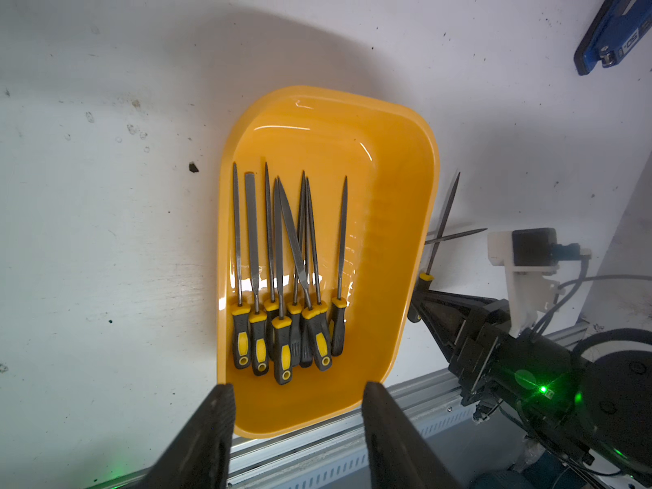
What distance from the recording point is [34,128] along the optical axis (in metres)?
0.145

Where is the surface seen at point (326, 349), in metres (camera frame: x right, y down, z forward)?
(-0.001, 0.094, 0.264)

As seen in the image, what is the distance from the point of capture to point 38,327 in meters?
0.176

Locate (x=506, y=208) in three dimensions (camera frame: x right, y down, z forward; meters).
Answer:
(0.243, -0.046, 0.397)

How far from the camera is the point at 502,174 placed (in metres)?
0.369

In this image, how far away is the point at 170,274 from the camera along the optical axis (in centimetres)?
20.8

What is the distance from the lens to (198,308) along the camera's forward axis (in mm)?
228

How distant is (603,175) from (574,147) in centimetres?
12.5

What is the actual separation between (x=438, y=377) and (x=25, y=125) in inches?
21.34

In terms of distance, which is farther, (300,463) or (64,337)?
(300,463)

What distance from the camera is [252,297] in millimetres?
247

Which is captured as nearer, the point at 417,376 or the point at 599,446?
the point at 599,446

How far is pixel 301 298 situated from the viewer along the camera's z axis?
0.269 meters

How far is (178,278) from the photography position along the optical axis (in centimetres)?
21.2

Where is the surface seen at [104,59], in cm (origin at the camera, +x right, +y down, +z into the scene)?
(-13.3, -10.4, 15.1)

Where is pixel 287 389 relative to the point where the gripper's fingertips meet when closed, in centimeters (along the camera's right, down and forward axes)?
(-2.8, 8.0, 16.4)

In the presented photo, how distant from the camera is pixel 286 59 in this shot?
20.2 cm

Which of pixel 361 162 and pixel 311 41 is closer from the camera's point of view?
pixel 311 41

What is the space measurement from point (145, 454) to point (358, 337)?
0.231 m

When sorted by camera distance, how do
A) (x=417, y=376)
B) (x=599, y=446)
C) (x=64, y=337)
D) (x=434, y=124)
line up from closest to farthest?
(x=64, y=337) → (x=599, y=446) → (x=434, y=124) → (x=417, y=376)

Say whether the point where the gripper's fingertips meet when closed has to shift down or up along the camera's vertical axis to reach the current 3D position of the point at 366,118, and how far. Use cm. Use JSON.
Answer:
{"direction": "up", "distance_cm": 13.5}

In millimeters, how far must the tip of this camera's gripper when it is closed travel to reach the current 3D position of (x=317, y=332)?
165

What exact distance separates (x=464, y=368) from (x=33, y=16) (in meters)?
0.405

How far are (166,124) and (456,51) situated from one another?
0.888ft

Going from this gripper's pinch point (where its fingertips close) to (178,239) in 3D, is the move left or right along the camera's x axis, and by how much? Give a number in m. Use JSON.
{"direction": "left", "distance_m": 0.106}

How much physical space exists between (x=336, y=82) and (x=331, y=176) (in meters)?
0.071

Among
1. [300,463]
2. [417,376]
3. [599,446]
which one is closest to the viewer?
[599,446]
